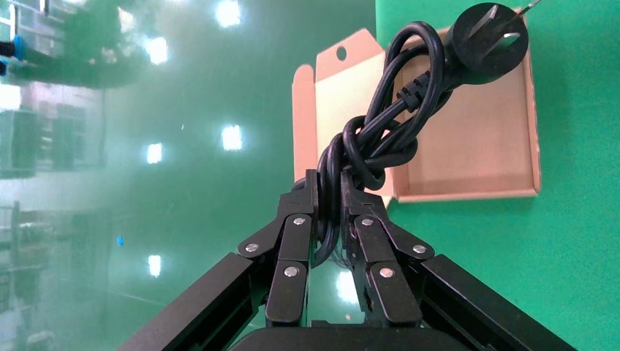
Pick the farther one: the surface at x=21, y=73 or the surface at x=145, y=269.
surface at x=21, y=73
Pick the farther one: the surface at x=36, y=257 or the surface at x=98, y=68.
surface at x=36, y=257
Pick the farther one: the surface at x=549, y=22 or the surface at x=84, y=121.
surface at x=84, y=121
Camera distance of the surface at x=369, y=96? Answer in inches. A rough figure will do. Digits only.
20
